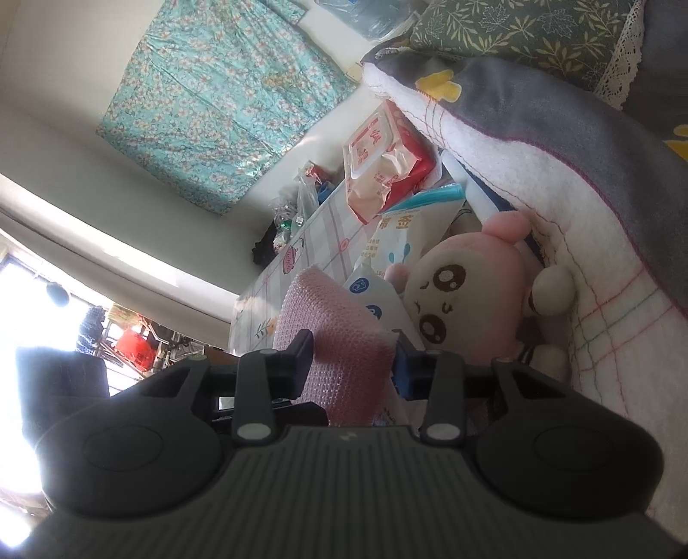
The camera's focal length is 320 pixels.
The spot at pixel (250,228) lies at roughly 87.4 in from the camera.
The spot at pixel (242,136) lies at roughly 69.0 in from the camera.
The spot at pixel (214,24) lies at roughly 49.5 in from the camera.
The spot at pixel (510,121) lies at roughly 7.2 in from the camera.
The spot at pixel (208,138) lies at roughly 67.7 in from the camera.
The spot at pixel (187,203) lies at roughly 78.4 in from the camera.
